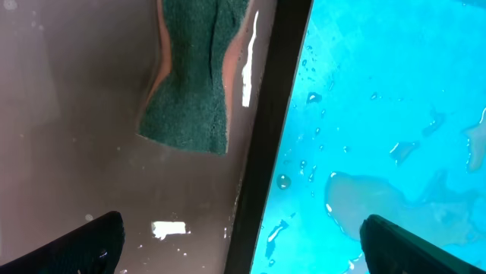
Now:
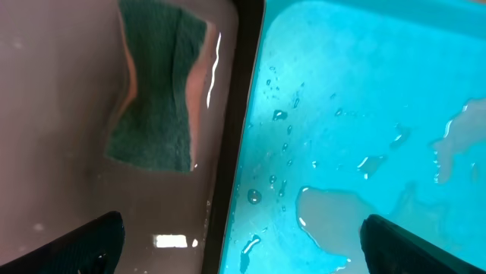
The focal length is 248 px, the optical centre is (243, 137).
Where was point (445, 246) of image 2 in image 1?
[469, 236]
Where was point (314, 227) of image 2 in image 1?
[340, 214]
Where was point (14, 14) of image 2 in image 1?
out of view
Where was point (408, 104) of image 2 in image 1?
[445, 89]
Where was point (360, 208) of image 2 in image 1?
[388, 195]
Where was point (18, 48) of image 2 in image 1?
out of view
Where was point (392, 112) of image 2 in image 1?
[428, 97]
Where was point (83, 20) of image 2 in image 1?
out of view
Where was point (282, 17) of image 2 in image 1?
out of view
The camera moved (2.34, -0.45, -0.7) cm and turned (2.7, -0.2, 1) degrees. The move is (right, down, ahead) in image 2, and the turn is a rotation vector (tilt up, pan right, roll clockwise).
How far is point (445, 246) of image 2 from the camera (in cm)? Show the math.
In image 1: (469, 236)
Lens distortion: small
Without the rotation = (469, 236) rotated by (-2.7, 0.2, -1) degrees = (477, 246)
Shift in x = 477 - 445 = 32 px
Pixels from centre = 477 - 243 = 234 px
Depth = (focal length · move right - pixels from centre · move ahead) / shift = (248 · 2.34 - 234 · (-0.7)) / 32 = (580.32 - (-163.8)) / 32 = 744.12 / 32 = 23.3 cm
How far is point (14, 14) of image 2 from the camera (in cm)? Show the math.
In image 1: out of view, so can't triangulate
Depth ≈ 14.5 cm
